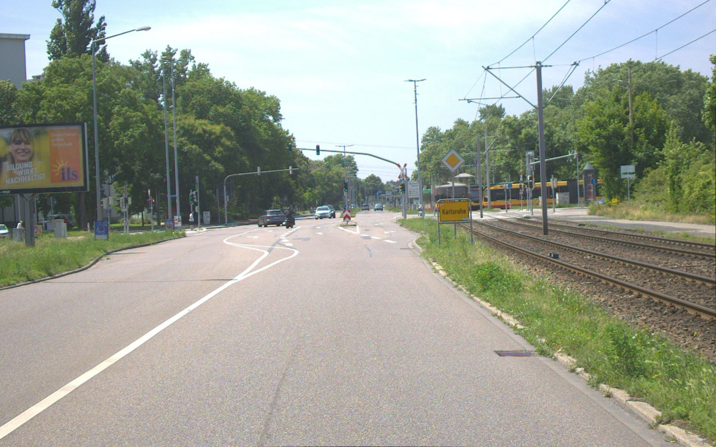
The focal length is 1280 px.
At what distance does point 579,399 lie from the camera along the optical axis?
1045 centimetres

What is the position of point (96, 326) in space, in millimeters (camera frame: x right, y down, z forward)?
(-3359, 1384, 16588)

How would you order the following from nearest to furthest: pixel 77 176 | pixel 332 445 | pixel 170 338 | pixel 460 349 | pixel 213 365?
pixel 332 445, pixel 213 365, pixel 460 349, pixel 170 338, pixel 77 176

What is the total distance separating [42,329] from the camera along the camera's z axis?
53.1 feet

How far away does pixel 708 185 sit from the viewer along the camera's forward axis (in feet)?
233

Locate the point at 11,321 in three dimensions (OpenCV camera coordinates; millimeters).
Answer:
(-4757, 1403, 17634)

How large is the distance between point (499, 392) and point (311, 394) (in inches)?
62.2

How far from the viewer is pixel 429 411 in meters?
9.79

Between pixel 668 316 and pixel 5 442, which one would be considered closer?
pixel 5 442

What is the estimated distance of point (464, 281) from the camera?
81.6ft

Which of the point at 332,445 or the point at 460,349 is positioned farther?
the point at 460,349

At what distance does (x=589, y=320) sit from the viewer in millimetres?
15476

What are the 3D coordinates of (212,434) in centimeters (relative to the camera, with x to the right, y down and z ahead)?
(-99, 148, 881)

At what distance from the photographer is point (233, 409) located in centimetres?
983

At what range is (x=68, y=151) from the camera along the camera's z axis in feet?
172

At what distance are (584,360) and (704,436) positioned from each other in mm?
4098

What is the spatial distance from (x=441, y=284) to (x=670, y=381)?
14.9m

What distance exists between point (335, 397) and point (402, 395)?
1.89ft

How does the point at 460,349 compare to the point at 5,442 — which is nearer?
the point at 5,442

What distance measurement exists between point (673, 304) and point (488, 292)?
371 cm

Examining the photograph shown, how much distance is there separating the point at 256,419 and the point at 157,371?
2.93 metres

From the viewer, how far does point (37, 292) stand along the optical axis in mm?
23704

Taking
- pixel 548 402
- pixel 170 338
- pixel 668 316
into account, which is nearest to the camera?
pixel 548 402
